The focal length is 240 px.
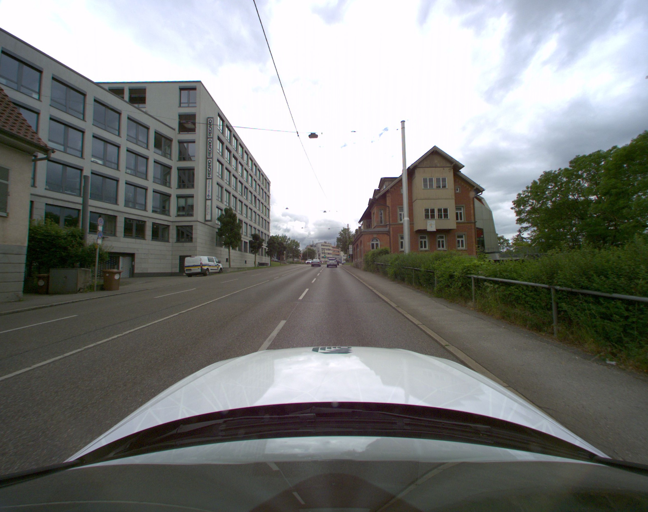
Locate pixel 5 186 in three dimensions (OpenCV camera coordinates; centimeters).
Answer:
(-1166, -243, 874)

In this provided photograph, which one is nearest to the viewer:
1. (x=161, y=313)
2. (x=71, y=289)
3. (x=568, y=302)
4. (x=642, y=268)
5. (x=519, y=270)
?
(x=642, y=268)

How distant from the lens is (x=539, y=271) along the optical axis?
4.74 metres

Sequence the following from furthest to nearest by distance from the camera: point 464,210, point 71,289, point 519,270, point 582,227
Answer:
point 582,227 → point 464,210 → point 71,289 → point 519,270

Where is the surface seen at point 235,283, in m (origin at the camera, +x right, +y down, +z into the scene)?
(-5.79, 1.79, 15.10)

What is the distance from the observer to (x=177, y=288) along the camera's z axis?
548 inches

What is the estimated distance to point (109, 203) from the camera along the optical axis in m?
23.4

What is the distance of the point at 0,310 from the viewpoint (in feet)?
25.6

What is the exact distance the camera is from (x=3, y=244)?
8.71 metres

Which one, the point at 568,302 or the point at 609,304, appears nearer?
the point at 609,304

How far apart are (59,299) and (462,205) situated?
33.7 m

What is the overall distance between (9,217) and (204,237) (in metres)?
22.2

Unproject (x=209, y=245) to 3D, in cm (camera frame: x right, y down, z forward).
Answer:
(-1560, -115, 3165)

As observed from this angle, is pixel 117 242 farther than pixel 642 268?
Yes

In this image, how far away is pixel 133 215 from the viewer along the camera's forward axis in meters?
25.1

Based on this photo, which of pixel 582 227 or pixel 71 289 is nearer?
pixel 71 289

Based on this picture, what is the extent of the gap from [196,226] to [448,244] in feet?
98.1

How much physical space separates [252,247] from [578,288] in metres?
44.3

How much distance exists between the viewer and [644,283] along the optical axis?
3.17 meters

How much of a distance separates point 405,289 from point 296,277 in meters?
9.83

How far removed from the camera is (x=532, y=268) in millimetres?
4880

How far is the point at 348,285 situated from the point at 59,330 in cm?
1040

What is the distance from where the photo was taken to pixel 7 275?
883 cm
